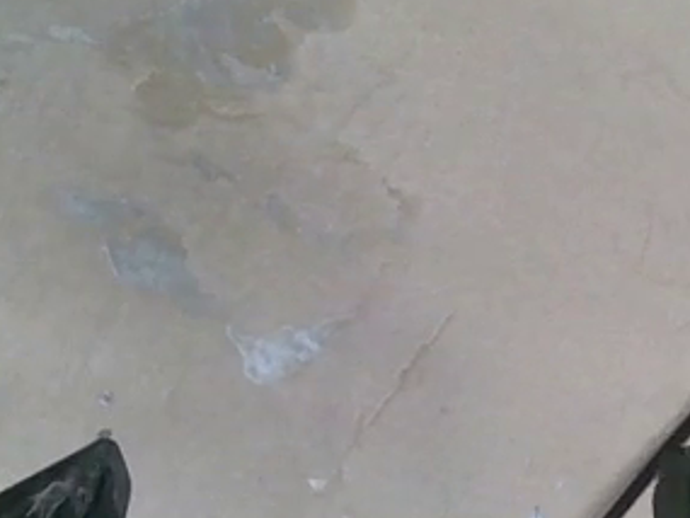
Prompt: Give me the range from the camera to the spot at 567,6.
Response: 27 centimetres.

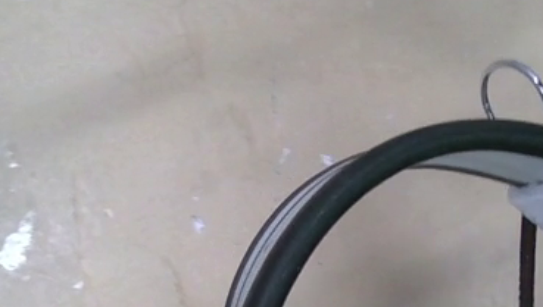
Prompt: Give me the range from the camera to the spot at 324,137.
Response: 32 centimetres.

